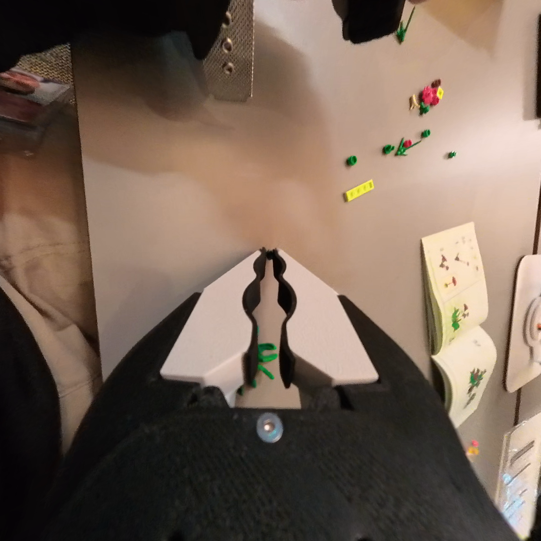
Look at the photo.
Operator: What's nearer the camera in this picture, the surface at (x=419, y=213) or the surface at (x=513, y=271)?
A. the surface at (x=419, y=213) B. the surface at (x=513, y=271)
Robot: A
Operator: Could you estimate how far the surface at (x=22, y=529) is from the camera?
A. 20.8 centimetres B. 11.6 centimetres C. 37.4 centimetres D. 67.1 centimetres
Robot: B
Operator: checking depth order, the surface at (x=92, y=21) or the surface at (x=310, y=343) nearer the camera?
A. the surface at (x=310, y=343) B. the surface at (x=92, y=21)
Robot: A
